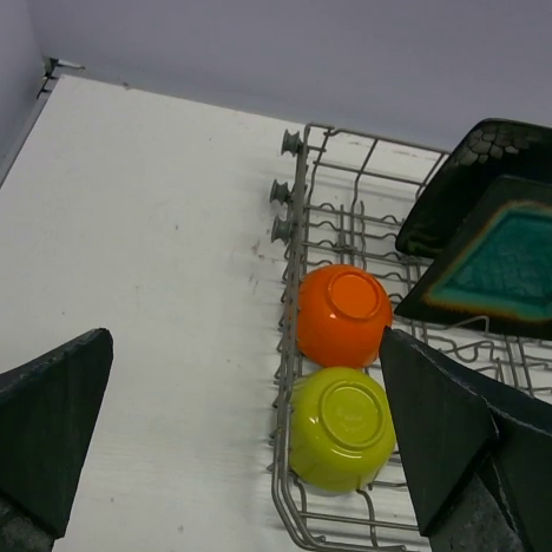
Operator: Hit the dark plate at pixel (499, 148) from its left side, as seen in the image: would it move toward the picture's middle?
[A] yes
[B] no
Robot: B
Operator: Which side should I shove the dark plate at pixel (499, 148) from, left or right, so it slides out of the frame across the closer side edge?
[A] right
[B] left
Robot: B
